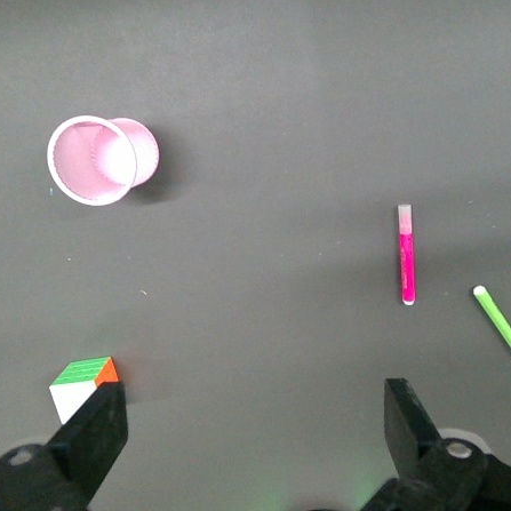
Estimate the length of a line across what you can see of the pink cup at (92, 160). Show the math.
Physical size ≈ 12.1 cm
Edges: (47, 157), (157, 165)
Size in the image = √((157 − 47)² + (165 − 157)²) = 110 px
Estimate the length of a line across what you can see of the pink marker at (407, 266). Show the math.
Physical size ≈ 13.2 cm
Edges: (405, 205), (409, 304)
Size in the image = √((409 − 405)² + (304 − 205)²) = 99 px
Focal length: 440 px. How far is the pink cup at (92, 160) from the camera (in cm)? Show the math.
Depth = focal length × physical size / size in the image = 440 × 12.1 / 110 = 48.4 cm
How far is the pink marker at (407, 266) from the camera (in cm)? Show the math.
Depth = focal length × physical size / size in the image = 440 × 13.2 / 99 = 58.7 cm
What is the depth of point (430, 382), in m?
0.628
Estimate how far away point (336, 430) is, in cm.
65.4
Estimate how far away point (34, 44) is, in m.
0.507
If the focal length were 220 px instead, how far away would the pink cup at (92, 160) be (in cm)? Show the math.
Depth = focal length × physical size / size in the image = 220 × 12.1 / 110 = 24.2 cm
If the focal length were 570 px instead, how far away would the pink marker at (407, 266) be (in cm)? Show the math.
Depth = focal length × physical size / size in the image = 570 × 13.2 / 99 = 76.0 cm
